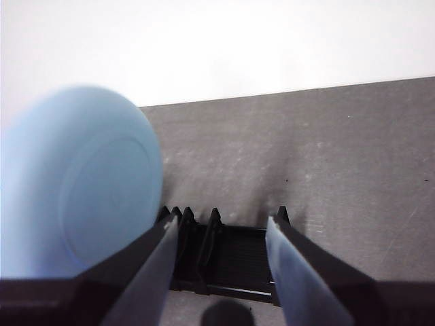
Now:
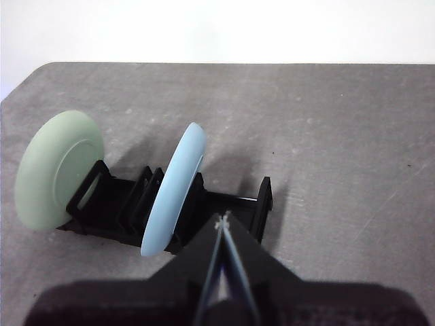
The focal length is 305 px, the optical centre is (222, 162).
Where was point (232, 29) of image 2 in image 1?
[235, 66]
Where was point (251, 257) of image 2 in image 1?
on the gripper
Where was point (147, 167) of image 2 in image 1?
[165, 207]
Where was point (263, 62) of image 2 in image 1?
[268, 93]
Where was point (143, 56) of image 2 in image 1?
[153, 99]
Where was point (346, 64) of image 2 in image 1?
[350, 85]
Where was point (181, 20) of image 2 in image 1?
[185, 63]
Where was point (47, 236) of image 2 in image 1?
hidden
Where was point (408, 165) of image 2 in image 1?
[425, 180]
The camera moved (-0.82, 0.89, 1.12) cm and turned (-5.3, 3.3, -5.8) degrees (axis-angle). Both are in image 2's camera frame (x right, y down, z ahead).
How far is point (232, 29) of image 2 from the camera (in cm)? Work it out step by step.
Same point in image 1: (235, 66)
Lens distortion: small
Corrected for the turn = (235, 66) rotated by (5.3, -3.3, 5.8) degrees = (229, 35)
Shift in y = 35 - 29 = 6 px, too small to triangulate
Depth by eye ≈ 73.4 cm
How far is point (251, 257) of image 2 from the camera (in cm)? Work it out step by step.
Same point in image 1: it moves with the camera, so can't triangulate
Depth by eye ≈ 9.1 cm
